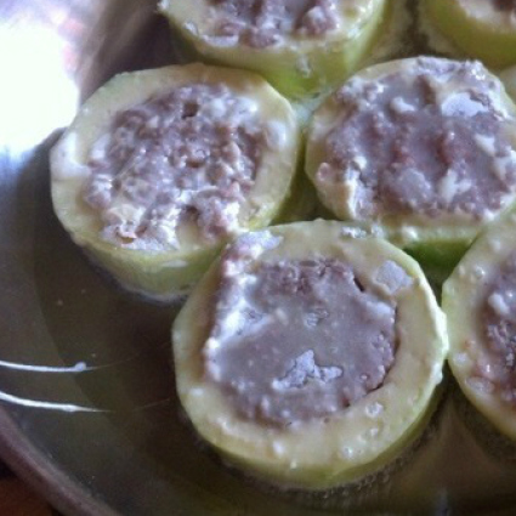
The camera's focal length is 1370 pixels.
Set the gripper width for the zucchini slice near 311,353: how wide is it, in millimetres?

To grasp the zucchini slice near 311,353, the gripper must open about 65 mm.

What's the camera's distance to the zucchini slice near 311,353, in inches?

From the viewpoint of this photo, the zucchini slice near 311,353 is 12.8 in away.

